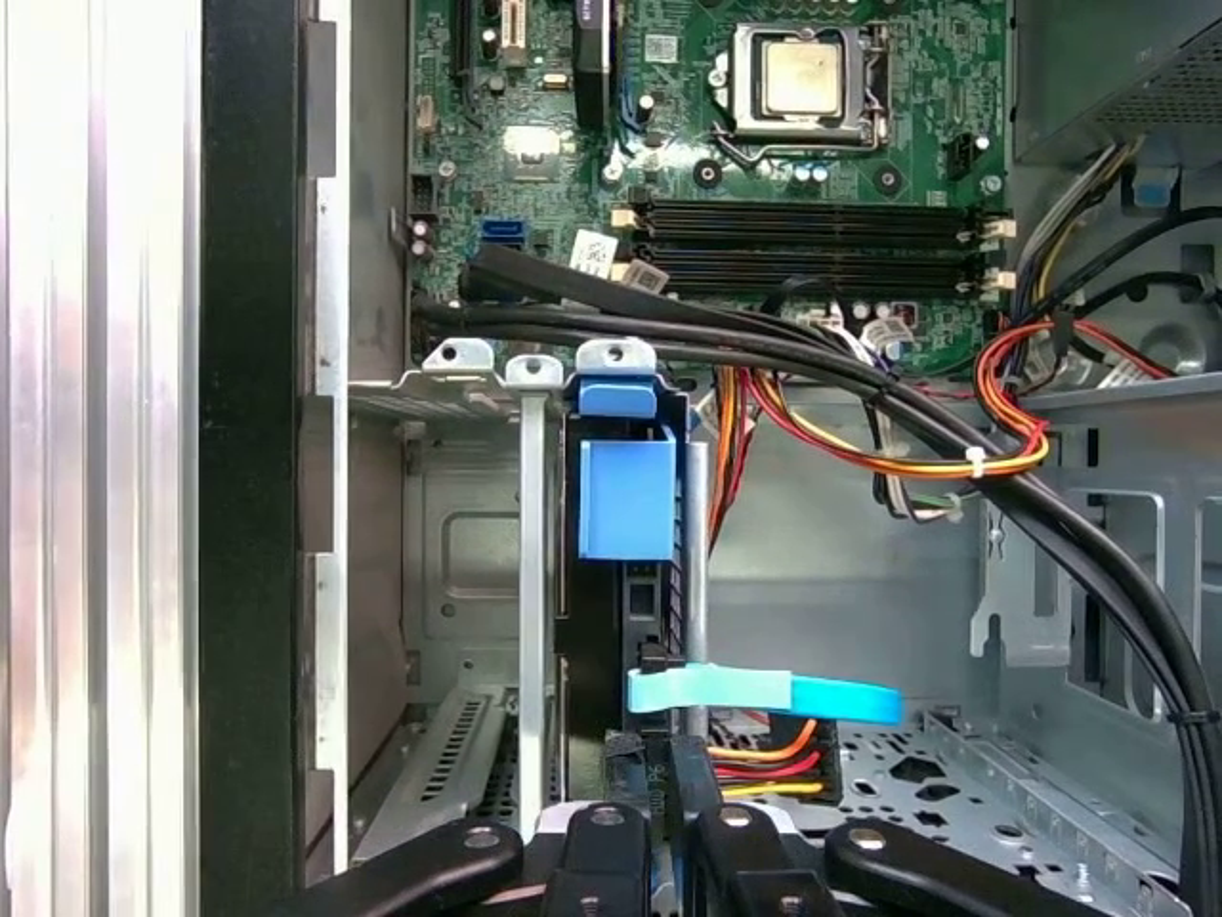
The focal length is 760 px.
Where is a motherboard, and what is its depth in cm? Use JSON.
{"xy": [711, 151], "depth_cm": 30.6}
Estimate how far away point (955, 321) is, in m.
0.311
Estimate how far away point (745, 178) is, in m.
0.306
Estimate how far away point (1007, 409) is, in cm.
26.3
